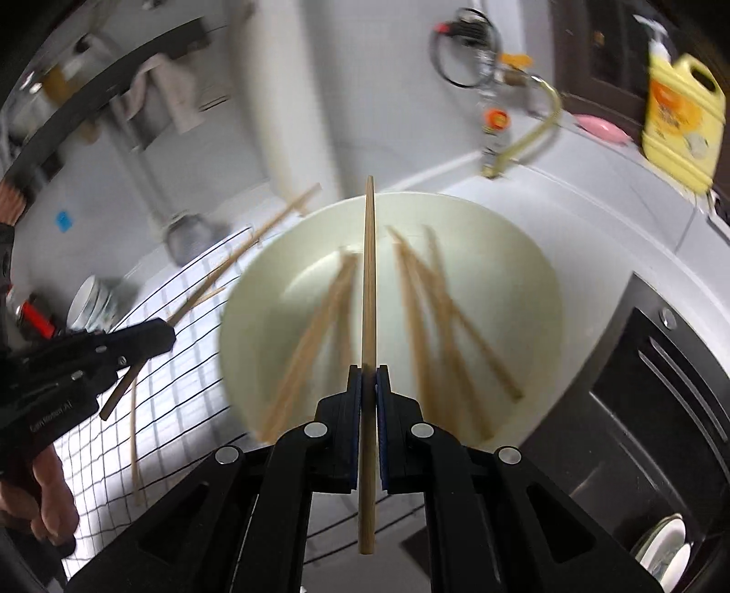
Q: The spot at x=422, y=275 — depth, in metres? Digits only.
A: 0.289
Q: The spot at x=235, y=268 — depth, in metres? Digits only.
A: 0.401
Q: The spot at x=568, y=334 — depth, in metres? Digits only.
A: 0.242
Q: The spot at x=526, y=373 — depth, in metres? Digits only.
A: 0.203
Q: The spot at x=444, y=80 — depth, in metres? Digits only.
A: 0.302
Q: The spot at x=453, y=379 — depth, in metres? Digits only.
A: 0.216
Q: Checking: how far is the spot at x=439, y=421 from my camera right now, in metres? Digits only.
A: 0.197
